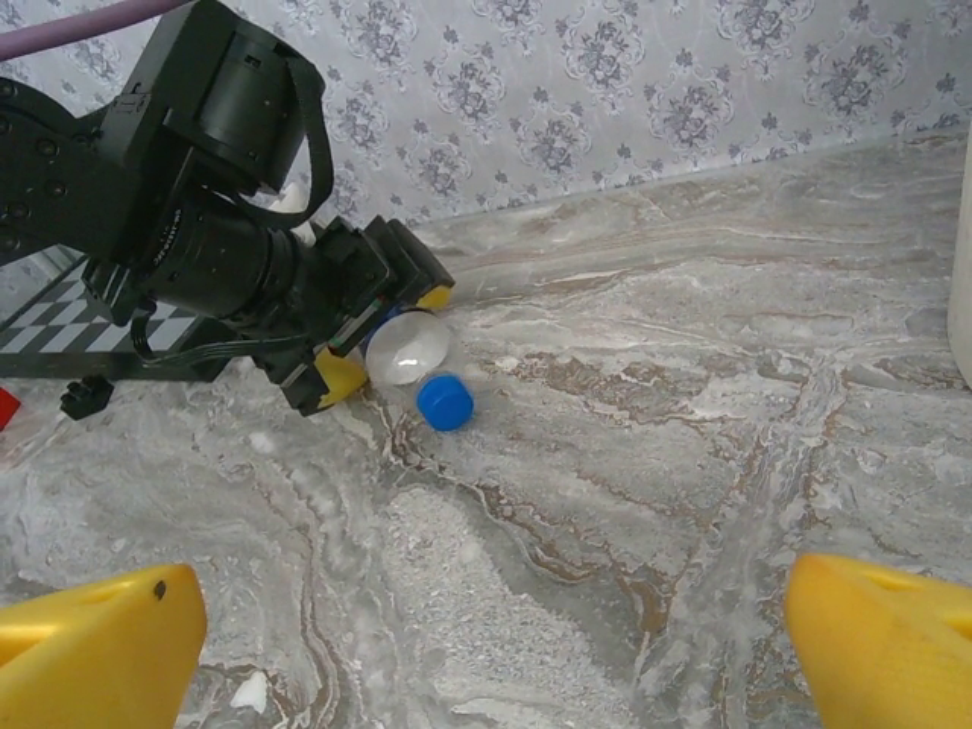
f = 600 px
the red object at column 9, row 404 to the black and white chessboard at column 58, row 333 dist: 8.6 cm.
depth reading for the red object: 59.3 cm.
